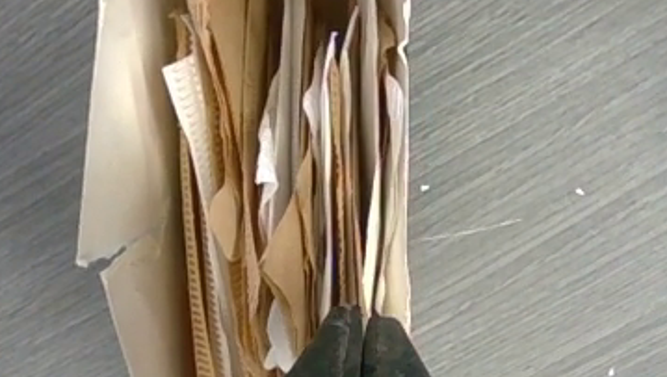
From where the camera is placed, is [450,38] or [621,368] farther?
[621,368]

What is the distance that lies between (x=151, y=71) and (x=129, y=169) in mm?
20

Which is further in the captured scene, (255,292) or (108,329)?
(108,329)

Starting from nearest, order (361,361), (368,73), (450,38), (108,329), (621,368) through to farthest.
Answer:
(361,361), (368,73), (450,38), (621,368), (108,329)

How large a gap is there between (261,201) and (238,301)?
0.074 feet

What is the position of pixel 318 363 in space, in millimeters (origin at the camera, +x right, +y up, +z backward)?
(-2, -24, -112)

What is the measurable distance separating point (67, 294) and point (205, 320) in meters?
0.166

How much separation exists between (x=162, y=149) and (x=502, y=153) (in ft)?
0.497

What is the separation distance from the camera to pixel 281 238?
0.162 metres

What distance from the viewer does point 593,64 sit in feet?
0.906

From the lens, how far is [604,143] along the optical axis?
282 mm

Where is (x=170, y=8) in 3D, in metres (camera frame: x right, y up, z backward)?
(-0.033, 0.036, -0.166)

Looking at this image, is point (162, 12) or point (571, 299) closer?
point (162, 12)

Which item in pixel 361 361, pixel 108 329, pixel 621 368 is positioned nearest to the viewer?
pixel 361 361

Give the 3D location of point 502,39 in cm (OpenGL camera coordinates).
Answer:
(5.9, 5.1, -27.8)

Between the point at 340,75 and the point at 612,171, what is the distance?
0.161m

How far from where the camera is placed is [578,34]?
10.82 inches

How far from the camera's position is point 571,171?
28.6 centimetres

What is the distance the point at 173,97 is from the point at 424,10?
0.140 m

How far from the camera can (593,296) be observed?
0.296m

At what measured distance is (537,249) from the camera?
29.4cm

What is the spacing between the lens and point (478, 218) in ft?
0.964

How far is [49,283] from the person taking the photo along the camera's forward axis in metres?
0.321
